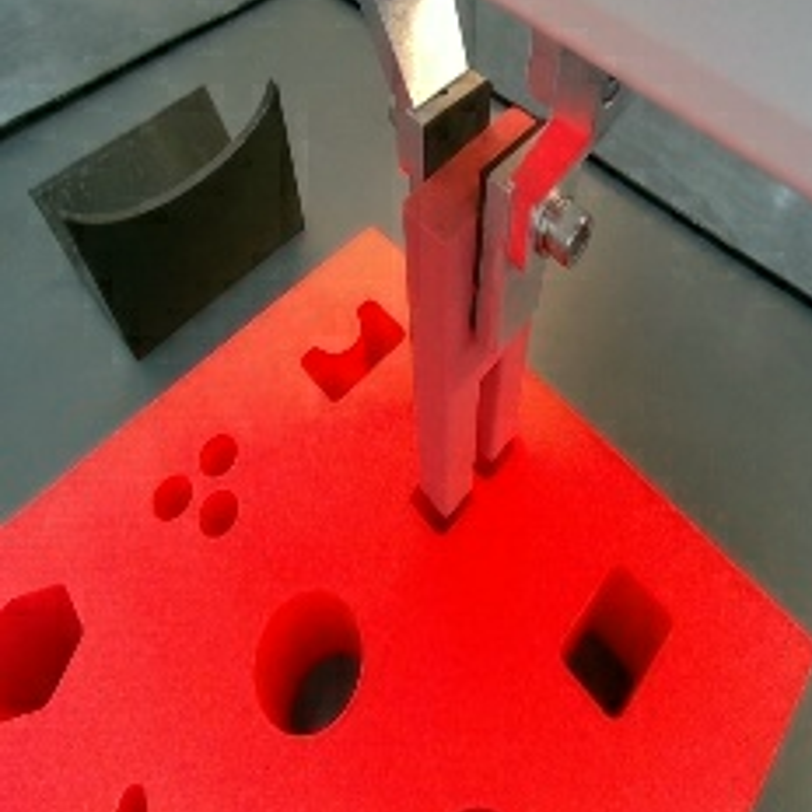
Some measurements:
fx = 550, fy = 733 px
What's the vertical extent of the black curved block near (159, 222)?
6.7 cm
